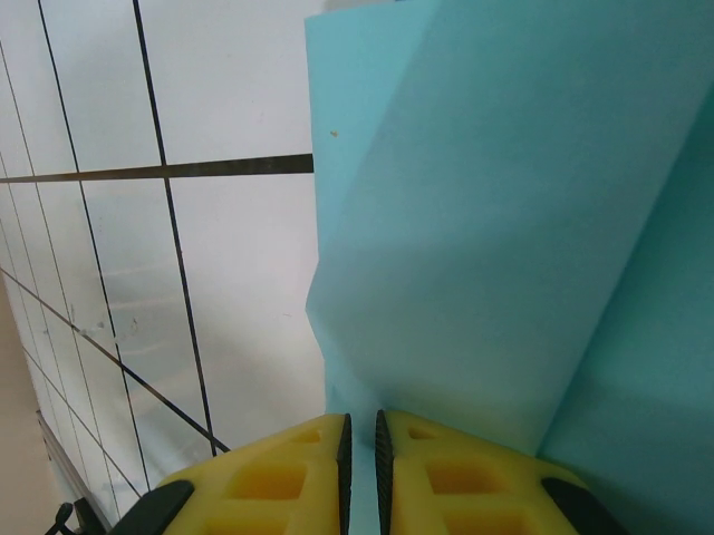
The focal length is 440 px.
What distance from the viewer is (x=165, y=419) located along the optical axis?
20.5 centimetres

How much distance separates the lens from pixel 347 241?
0.296ft

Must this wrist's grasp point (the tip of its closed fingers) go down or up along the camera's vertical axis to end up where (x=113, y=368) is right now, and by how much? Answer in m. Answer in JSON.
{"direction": "down", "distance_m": 0.021}

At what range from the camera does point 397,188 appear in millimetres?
78

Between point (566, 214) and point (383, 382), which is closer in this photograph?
point (566, 214)

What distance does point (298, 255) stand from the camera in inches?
4.07

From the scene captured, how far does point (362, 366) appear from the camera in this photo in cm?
9.6

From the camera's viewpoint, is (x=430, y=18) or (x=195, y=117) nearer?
(x=430, y=18)

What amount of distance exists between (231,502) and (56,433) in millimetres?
587

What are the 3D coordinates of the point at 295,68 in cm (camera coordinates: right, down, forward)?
(-1.2, -4.1, 8.9)

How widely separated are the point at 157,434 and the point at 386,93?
0.211 metres

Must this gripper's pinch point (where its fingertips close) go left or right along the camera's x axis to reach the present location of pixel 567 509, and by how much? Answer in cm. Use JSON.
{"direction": "right", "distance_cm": 2.5}

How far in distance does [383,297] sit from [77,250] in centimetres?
22.9

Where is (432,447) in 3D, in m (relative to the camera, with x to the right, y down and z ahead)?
(0.013, 0.029, 0.073)

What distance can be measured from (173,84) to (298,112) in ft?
0.187

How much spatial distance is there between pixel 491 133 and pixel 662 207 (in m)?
0.024

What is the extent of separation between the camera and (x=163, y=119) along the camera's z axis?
0.135 metres

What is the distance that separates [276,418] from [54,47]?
0.191 metres

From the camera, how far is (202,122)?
11.9 centimetres

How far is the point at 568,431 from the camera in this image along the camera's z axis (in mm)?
66

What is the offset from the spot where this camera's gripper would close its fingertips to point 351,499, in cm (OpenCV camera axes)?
(-0.3, 2.2, 1.6)

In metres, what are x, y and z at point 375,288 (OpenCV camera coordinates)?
(0.004, 0.003, 0.088)

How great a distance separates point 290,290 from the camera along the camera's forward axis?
0.357 ft

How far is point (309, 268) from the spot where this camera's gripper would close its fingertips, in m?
0.039

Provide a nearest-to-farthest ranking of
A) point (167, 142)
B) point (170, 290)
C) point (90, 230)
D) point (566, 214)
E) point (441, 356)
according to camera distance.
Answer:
point (566, 214)
point (441, 356)
point (167, 142)
point (170, 290)
point (90, 230)

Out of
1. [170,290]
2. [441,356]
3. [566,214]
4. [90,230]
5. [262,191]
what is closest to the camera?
[566,214]

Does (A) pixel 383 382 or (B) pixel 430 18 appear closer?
(B) pixel 430 18
